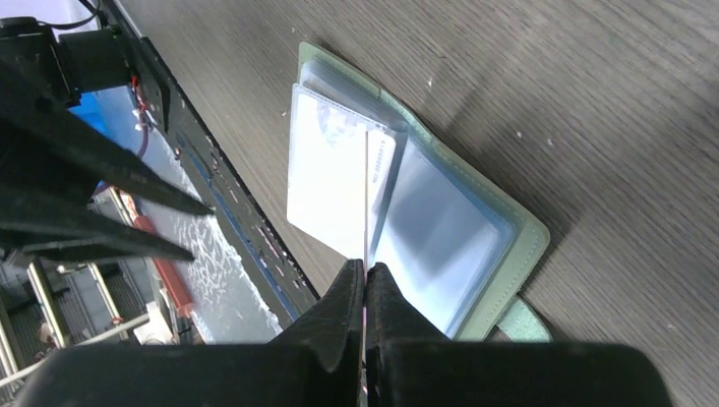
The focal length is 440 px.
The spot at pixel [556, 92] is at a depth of 13.9 centimetres.
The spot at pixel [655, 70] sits 11.5 centimetres from the camera.
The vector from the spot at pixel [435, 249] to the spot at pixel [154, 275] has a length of 87.7 centimetres.
